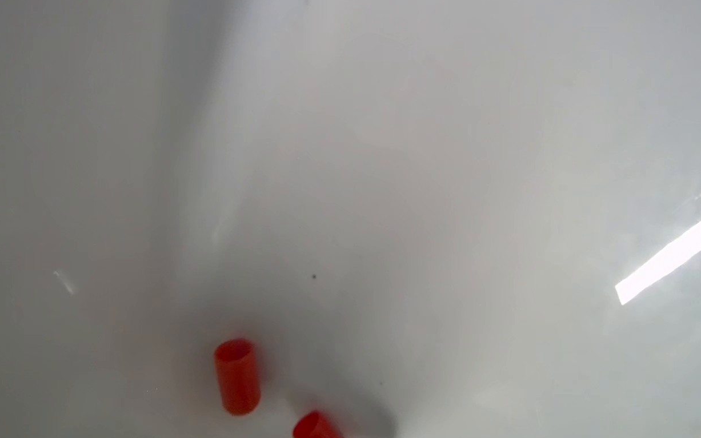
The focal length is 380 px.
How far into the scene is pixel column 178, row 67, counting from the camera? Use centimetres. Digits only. 7.1
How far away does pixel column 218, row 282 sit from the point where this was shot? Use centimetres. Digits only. 9.0
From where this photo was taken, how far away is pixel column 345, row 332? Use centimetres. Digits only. 8.6
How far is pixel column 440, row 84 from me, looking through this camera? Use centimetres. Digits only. 6.2
